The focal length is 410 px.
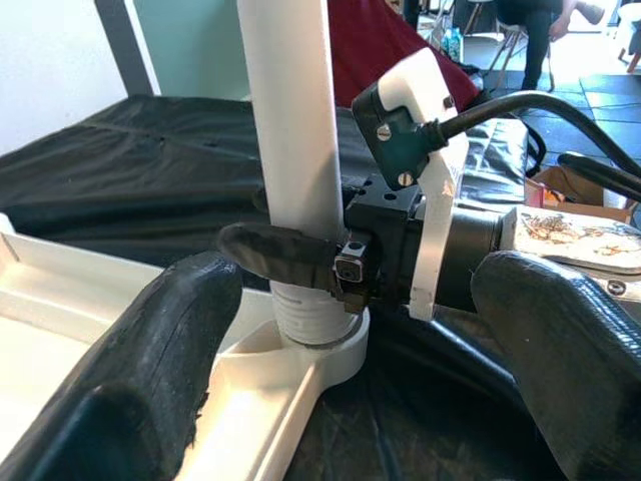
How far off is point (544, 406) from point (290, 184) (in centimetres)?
15.1

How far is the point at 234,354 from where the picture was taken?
217mm

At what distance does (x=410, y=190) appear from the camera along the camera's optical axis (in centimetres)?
19.3

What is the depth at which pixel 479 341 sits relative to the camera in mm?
257

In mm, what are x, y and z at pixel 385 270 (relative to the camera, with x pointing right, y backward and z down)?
(29, -196, 15)

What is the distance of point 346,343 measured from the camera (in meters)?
0.24

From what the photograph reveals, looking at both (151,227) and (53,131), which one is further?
(53,131)

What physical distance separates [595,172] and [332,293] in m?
0.13

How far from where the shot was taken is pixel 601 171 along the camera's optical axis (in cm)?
16.6

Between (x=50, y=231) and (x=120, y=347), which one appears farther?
(x=50, y=231)

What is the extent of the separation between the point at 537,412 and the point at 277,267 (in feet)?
0.48

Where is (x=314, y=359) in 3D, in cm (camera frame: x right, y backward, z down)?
(-0.6, -23.6, 7.0)

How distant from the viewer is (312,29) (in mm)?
162

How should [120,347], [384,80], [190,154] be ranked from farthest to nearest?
[190,154] → [384,80] → [120,347]

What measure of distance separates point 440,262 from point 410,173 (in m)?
0.04

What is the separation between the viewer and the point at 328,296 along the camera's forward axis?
222 millimetres

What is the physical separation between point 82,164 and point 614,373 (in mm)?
687

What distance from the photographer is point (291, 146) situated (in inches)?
7.65

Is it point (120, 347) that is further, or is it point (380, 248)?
point (380, 248)

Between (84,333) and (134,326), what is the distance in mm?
243

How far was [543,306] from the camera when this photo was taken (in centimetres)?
7.6

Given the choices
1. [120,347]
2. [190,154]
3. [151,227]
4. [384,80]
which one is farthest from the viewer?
[190,154]

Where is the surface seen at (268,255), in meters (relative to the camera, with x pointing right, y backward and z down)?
(-0.028, -0.204, 0.008)
